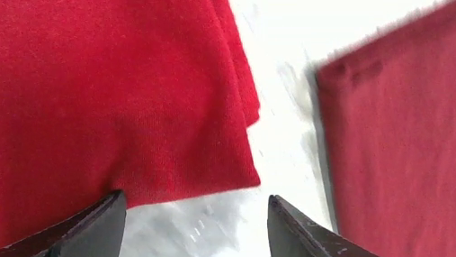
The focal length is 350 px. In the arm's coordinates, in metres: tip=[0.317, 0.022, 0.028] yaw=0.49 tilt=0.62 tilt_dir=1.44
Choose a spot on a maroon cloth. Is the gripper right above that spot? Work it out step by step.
Maroon cloth: at (409, 102)
Spot straight below the gripper: (187, 191)
Gap right in the image ≈ 0.133 m
Gap up in the image ≈ 0.030 m
Image right, in the arm's axes = (cos(yaw), sin(yaw)) = (cos(0.49), sin(0.49)) = (0.882, 0.471)
Image up, in the arm's axes = (-sin(yaw), cos(yaw)) = (-0.471, 0.882)
Move = gap right × image right + gap up × image up = 0.133 × (0.882, 0.471) + 0.030 × (-0.471, 0.882) = (0.103, 0.089) m
New position = tip + move = (0.317, 0.022) + (0.103, 0.089) = (0.420, 0.111) m
Length of the move = √(0.103² + 0.089²) = 0.136 m
Lined up (within 0.02 m)? 0.136 ≥ 0.02, so no
